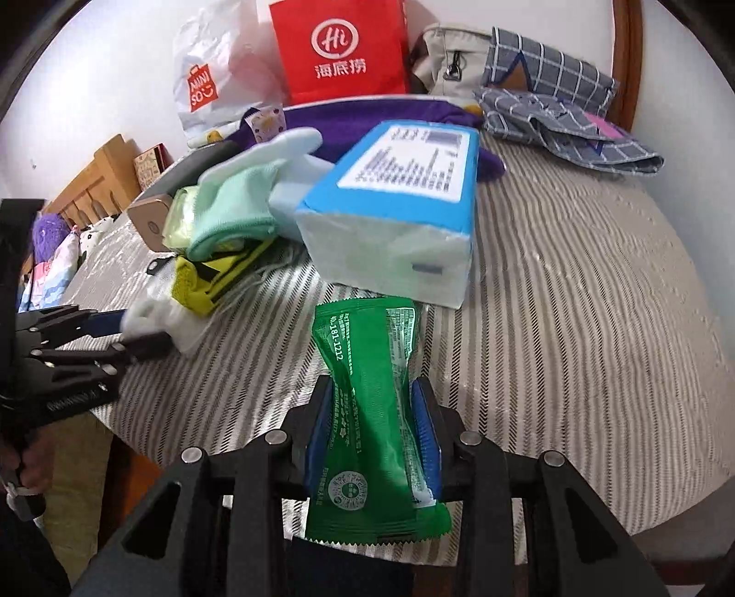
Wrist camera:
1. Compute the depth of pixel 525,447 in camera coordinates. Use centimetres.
11.2 centimetres
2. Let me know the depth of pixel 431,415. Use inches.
3.3 inches
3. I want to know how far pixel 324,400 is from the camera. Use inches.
3.7 inches
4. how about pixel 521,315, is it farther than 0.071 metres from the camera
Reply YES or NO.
YES
